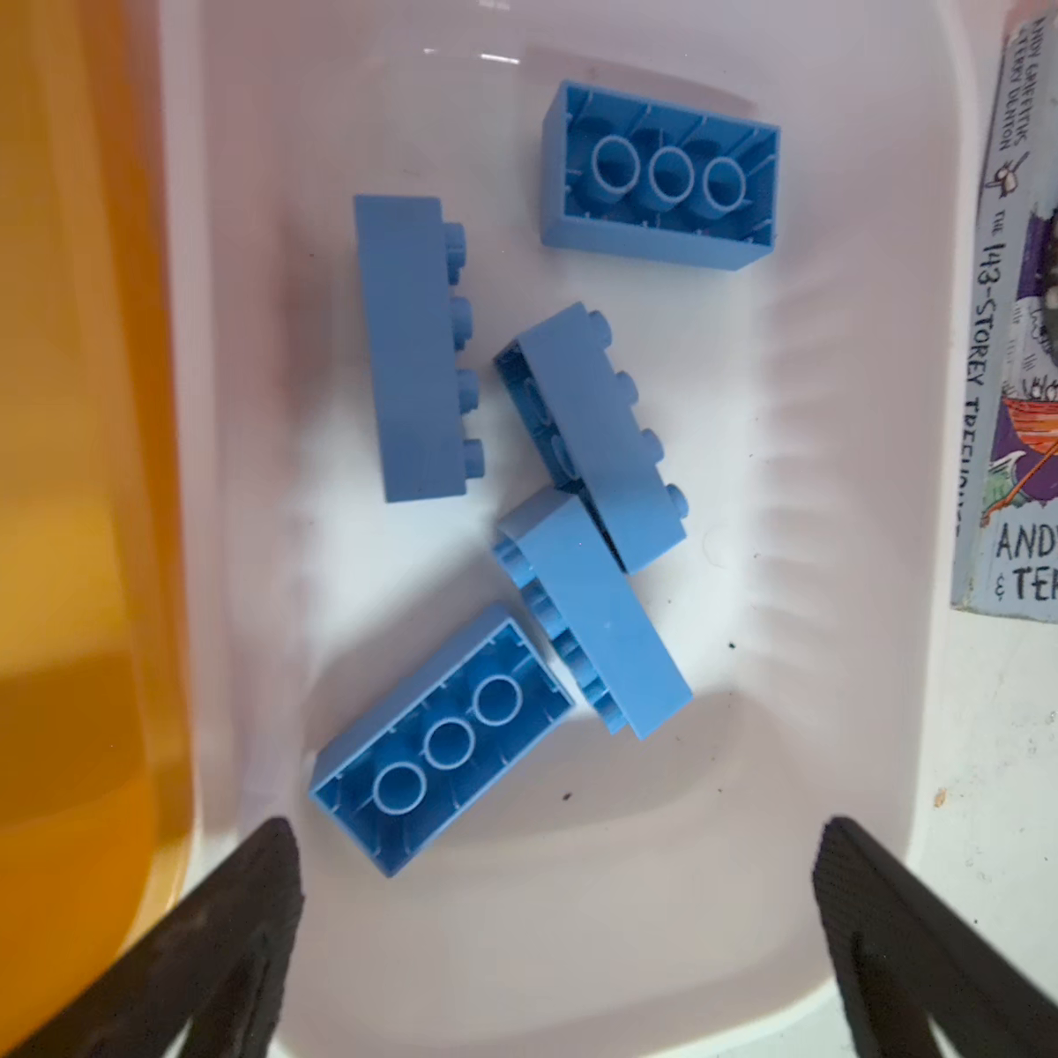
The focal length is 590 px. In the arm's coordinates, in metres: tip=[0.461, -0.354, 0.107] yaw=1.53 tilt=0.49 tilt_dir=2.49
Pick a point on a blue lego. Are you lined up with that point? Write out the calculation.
Blue lego: at (409, 248)
Where the gripper would land: (479, 706)
Gap right in the image ~ -0.016 m
Gap up in the image ~ 0.105 m
Image right, in the arm's axes = (cos(yaw), sin(yaw)) = (cos(1.53), sin(1.53)) = (0.041, 0.999)
Image up, in the arm's axes = (-sin(yaw), cos(yaw)) = (-0.999, 0.041)
Move = gap right * image right + gap up * image up = -0.016 * (0.041, 0.999) + 0.105 * (-0.999, 0.041) = (-0.106, -0.012) m
Goal = tip + move = (0.461, -0.354) + (-0.106, -0.012) = (0.355, -0.366) m
Length of the move = sqrt((-0.106)**2 + (-0.012)**2) = 0.107 m
Lined up (within 0.02 m)? 0.107 >= 0.02, so no
